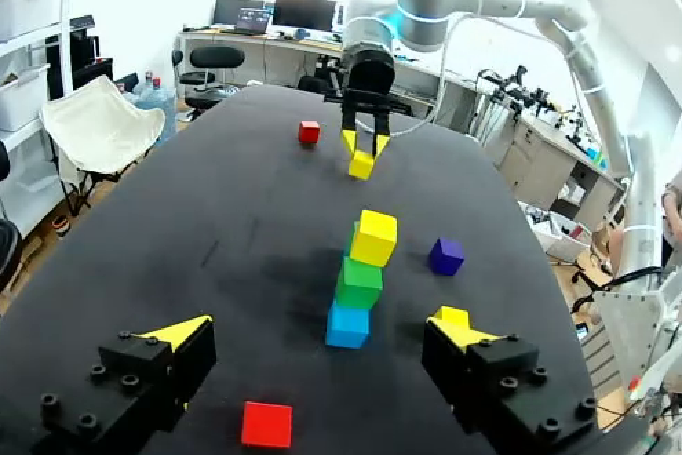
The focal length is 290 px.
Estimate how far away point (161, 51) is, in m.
2.074
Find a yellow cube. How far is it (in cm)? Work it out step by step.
Position in the image: (374, 244)
Opposite edges: (368, 262), (383, 213)
Size in pixels = √((383 − 368)² + (262 − 213)²) = 51 px
True size ≈ 4.1 cm
Depth = focal length × true size ÷ size in pixels = 290 × 4.1 ÷ 51 = 23.3 cm
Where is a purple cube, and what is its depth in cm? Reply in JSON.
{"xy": [447, 254], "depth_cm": 30.5}
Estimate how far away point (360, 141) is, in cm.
56.9
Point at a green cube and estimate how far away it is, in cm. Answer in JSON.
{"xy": [357, 291], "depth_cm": 21.8}
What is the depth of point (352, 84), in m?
0.425
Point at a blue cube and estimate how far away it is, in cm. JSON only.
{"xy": [349, 323], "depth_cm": 22.0}
